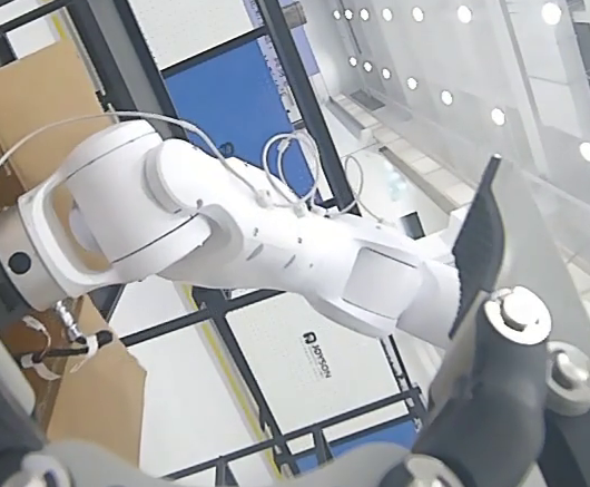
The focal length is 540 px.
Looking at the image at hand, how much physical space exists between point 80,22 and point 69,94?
0.495 meters

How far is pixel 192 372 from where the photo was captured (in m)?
3.163

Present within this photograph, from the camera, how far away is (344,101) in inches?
245.61

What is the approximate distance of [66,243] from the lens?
0.346 meters

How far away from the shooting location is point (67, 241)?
34.9cm

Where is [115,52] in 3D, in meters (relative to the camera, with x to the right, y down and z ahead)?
(-0.354, -0.371, 0.980)

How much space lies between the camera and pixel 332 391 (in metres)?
3.825

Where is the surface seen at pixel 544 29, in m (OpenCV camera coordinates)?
(2.217, -1.864, 4.655)

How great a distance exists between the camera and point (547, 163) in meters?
5.562

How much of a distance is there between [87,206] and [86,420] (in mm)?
196

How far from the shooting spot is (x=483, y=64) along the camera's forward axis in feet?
18.114

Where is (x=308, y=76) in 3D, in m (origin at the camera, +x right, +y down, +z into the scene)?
(0.031, -0.332, 1.045)

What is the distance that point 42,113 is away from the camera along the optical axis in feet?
1.582

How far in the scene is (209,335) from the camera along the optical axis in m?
3.549

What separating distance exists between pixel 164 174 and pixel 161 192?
12 millimetres

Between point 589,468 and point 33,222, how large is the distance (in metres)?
0.323
